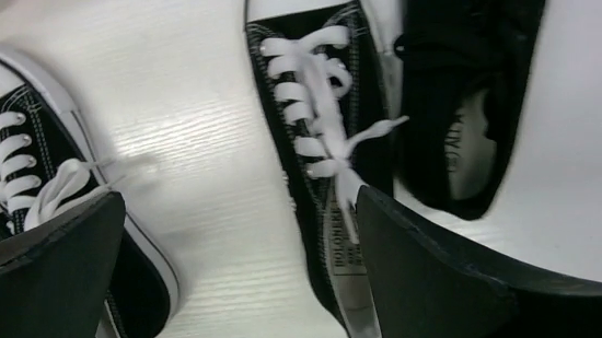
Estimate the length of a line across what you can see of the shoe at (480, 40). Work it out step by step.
Physical size ≈ 7.5 cm
Endpoints: (403, 24), (533, 52)
Size in pixels = √((533 - 403)² + (52 - 24)²) = 133 px
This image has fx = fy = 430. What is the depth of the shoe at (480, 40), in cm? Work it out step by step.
Distance = focal length · physical size / size in pixels = 430 · 7.5 / 133 = 24.2 cm
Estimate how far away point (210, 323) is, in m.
0.326
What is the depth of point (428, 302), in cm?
8.9
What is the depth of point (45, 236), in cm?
9.9
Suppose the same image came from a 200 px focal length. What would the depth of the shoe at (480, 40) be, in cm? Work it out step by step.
Distance = focal length · physical size / size in pixels = 200 · 7.5 / 133 = 11.3 cm
